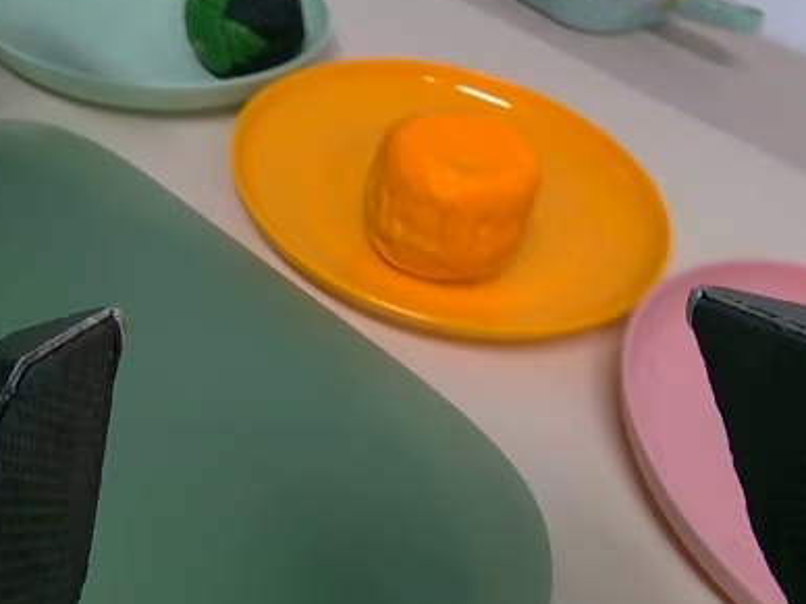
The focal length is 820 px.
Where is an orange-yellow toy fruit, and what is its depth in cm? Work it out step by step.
Location: (455, 179)
Edges: (424, 278), (475, 113)
Apparent span = sqrt((475 - 424)^2 + (278 - 113)^2) = 173 px
Physical span ≈ 7.1 cm
Depth = focal length * physical span / apparent span = 820 * 7.1 / 173 = 33.7 cm
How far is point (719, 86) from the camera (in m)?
0.557
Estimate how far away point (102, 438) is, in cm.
9.3
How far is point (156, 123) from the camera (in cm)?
39.5
